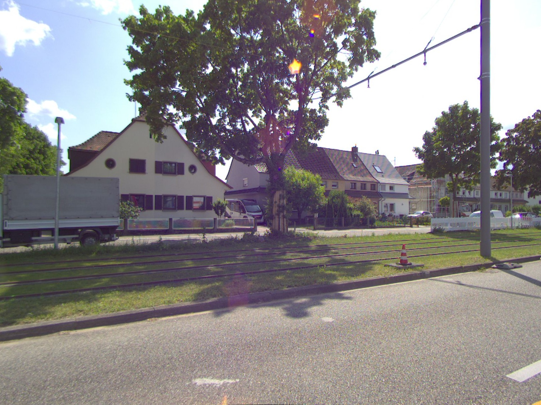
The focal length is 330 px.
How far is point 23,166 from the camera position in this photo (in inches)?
1388

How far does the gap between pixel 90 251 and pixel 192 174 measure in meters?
18.5

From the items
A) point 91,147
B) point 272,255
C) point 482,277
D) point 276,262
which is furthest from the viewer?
point 91,147

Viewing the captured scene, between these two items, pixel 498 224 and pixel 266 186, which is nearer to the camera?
pixel 266 186

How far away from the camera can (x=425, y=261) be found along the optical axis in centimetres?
912

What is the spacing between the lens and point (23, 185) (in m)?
12.0

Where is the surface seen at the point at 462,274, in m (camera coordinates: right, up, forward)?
(4.70, -1.69, 8.16)

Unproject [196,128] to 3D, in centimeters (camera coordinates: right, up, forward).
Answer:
(-390, 378, 1767)

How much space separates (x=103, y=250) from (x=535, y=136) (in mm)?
39935

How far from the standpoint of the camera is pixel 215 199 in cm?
2914

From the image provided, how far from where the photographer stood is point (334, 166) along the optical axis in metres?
45.4

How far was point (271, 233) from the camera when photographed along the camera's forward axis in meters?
17.3

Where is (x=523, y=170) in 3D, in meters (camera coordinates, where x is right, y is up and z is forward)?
(25.43, 3.04, 33.55)

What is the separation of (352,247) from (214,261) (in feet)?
19.8

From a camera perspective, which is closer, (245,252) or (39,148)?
(245,252)

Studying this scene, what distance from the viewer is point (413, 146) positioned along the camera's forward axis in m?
27.7

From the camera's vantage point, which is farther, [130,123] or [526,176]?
[526,176]

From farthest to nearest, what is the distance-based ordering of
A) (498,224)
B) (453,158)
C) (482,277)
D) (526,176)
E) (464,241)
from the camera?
1. (526,176)
2. (498,224)
3. (453,158)
4. (464,241)
5. (482,277)

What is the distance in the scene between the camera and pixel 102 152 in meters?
25.8

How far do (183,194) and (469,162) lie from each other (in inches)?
908

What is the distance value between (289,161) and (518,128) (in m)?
24.8

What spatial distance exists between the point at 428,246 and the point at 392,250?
256cm

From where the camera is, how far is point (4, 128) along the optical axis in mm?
12063
